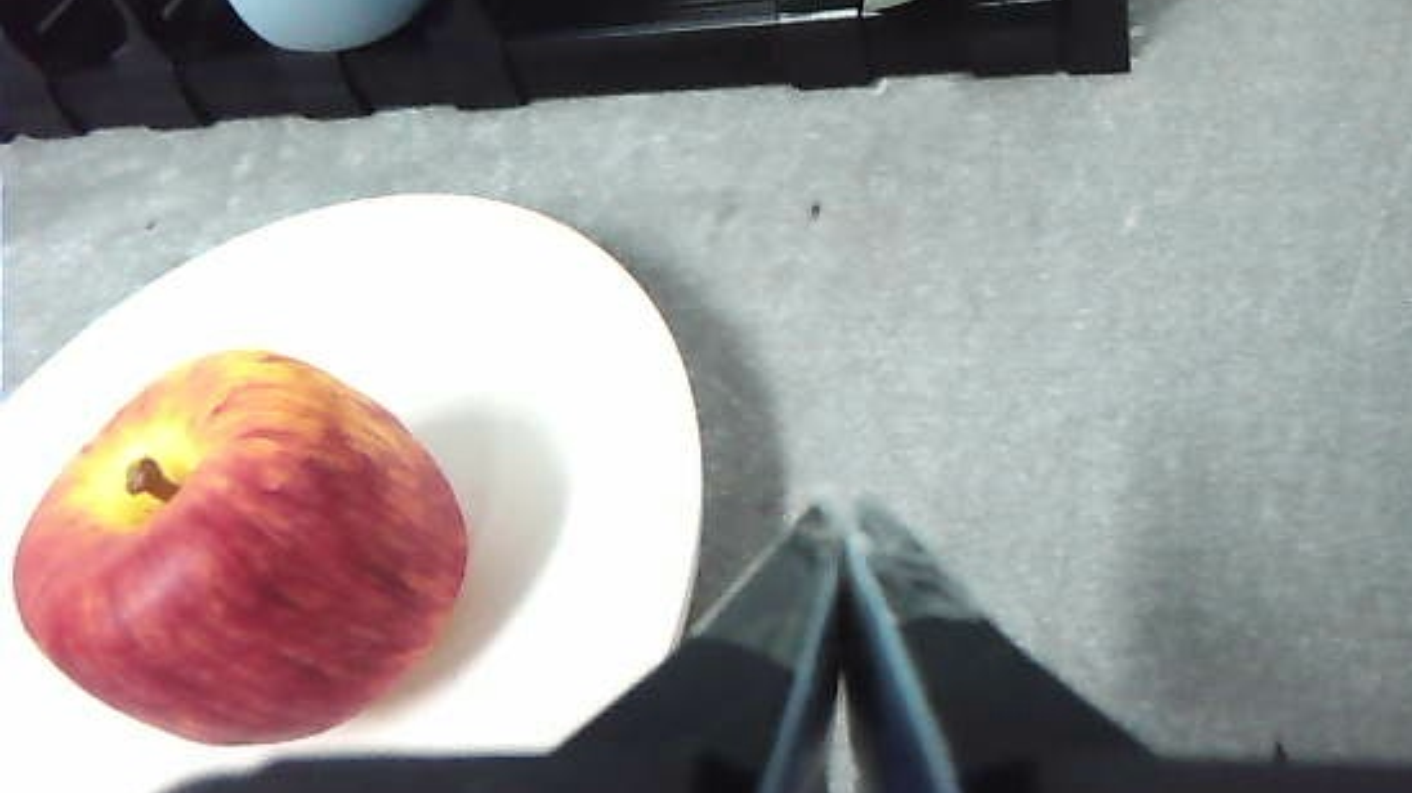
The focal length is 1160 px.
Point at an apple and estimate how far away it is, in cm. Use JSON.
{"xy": [238, 547], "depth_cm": 19.9}
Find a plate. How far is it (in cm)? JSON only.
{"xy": [555, 387], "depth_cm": 28.2}
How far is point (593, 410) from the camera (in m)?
0.270
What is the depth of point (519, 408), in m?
0.287
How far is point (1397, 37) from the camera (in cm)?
28.5
